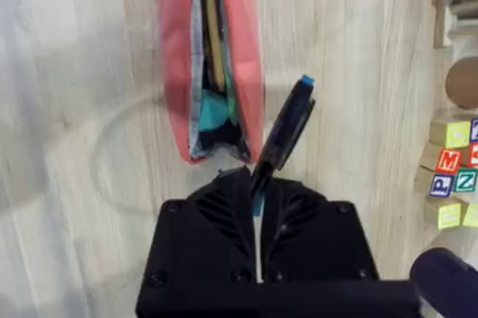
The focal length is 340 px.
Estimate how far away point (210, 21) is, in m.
0.282
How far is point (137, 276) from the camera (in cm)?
40.2
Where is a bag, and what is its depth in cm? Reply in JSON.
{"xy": [213, 94], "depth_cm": 33.4}
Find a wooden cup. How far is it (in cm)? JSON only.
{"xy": [474, 70], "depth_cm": 36.7}
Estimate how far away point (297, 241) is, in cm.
13.6
